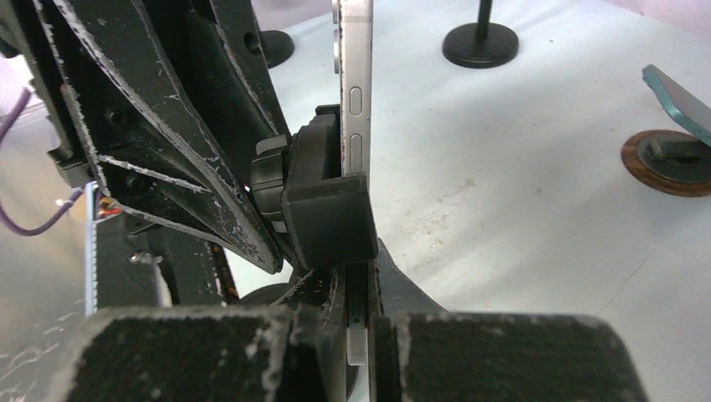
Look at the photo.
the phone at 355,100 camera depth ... 9cm
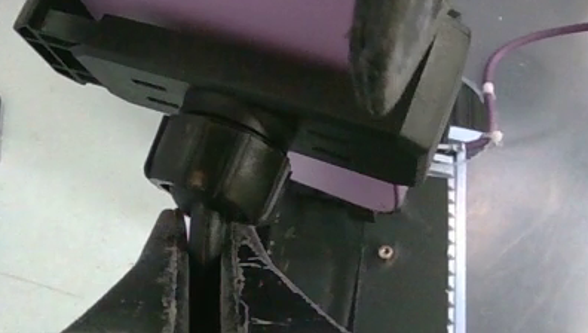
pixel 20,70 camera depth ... 48cm
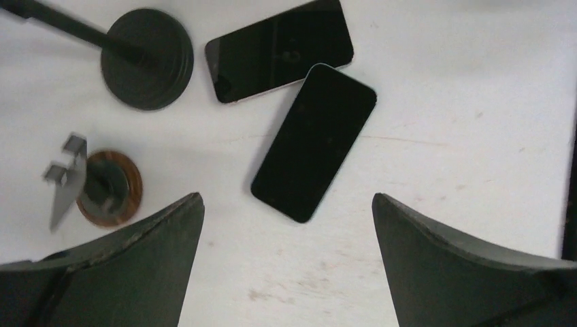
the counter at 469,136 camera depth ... 26cm
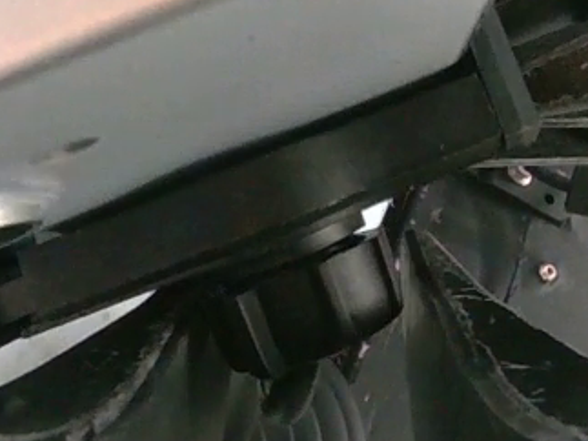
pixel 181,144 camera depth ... 8cm
